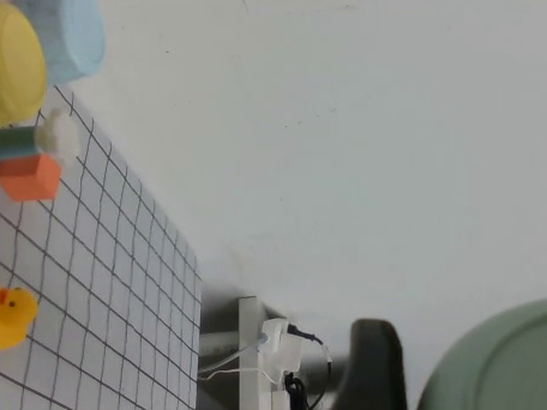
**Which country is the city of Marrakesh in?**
Marrakesh is in Morocco.

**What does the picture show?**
A tilted view of a white surface with a dark grid of lines, a few colourful objects on the left, a plain pale wall, and some plugs and cables near the bottom.

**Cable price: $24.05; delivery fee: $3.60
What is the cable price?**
$24.05

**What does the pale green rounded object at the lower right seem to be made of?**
Smooth plastic, it seems

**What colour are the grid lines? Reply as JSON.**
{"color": "black"}

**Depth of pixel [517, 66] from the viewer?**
Approximately 74.4 centimetres.

